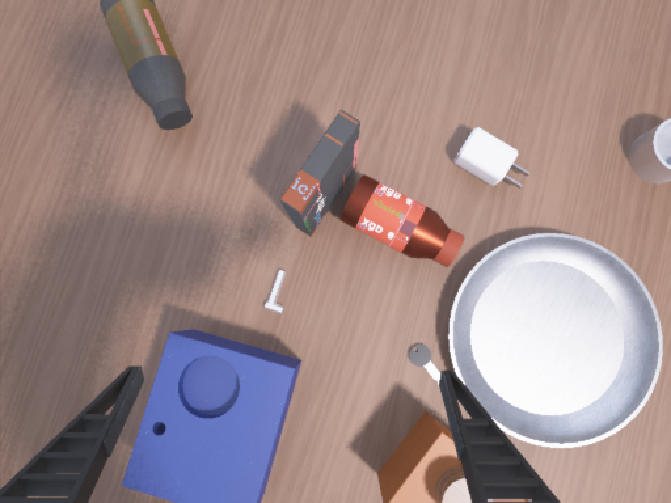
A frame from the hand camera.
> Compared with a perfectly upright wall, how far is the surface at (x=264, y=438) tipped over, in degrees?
90 deg.
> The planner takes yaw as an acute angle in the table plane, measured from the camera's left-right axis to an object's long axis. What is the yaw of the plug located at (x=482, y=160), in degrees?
33 deg.
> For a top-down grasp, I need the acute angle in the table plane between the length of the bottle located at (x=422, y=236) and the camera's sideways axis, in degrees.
28 deg.
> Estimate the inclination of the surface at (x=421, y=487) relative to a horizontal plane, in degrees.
0 deg.
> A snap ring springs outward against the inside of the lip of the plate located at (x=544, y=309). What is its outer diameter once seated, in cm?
17cm.
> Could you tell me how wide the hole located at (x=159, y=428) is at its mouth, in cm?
1cm.
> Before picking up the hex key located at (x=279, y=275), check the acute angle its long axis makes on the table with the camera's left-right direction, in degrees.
71 deg.
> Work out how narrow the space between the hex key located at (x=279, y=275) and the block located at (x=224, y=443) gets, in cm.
3cm.
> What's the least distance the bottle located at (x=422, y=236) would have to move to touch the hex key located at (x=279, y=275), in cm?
6cm.
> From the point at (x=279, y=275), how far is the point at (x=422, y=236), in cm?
13cm.
